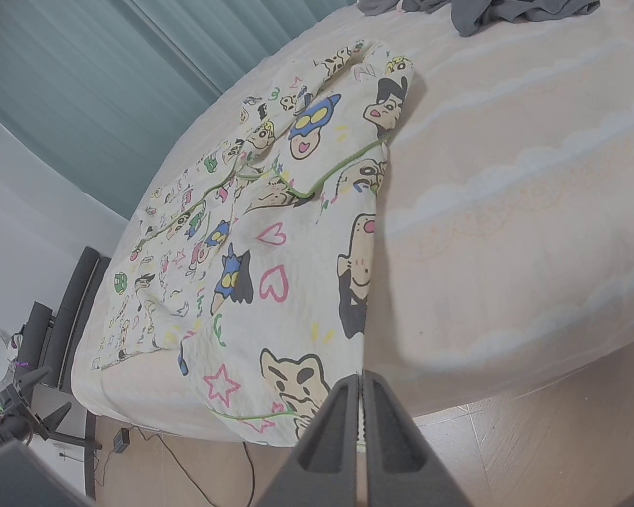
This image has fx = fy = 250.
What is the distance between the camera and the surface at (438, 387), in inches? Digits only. 4.0
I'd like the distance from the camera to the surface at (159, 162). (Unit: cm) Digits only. 180.2
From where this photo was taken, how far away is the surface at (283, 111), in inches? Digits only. 11.5
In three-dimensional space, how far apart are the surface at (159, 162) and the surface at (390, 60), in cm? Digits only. 217.5
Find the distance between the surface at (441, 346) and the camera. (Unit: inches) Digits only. 3.8
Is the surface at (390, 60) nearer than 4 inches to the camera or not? no
